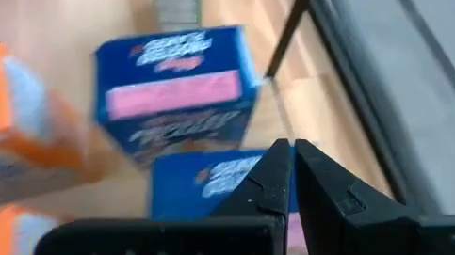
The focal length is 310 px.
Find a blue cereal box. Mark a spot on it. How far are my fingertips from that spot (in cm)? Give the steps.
Where the fingertips would meet: pixel (298, 156), depth ≈ 10.9 cm
Blue cereal box: pixel (179, 82), depth ≈ 13.7 cm
Forward = object depth − fingertip depth = 13.7 − 10.9 = 2.8 cm
Right of the fingertips ≈ -5.0 cm
Down from the fingertips ≈ -2.8 cm
Straight-line distance = √(forward² + right² + down²) = √(2.8² + (-5.0)² + (-2.8)²) = 6.4 cm
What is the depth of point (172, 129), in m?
0.156
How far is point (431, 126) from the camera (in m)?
1.406
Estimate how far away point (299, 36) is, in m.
0.374
